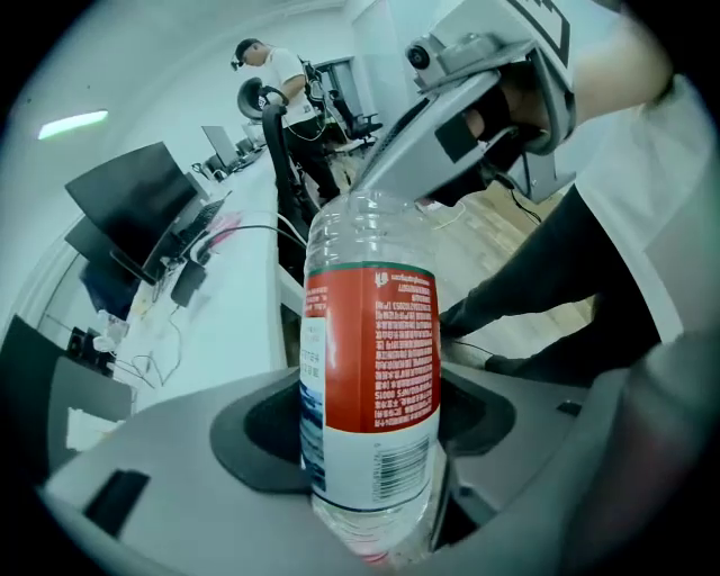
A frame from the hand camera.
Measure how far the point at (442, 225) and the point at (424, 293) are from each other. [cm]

~134.7 centimeters

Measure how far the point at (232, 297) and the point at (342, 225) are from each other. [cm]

~27.6 centimeters

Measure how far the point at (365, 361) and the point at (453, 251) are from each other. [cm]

~119.9 centimeters

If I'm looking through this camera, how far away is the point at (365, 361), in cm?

~5.4 centimeters

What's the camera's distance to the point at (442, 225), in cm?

~118.8 centimeters

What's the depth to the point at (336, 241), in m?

~0.068 meters

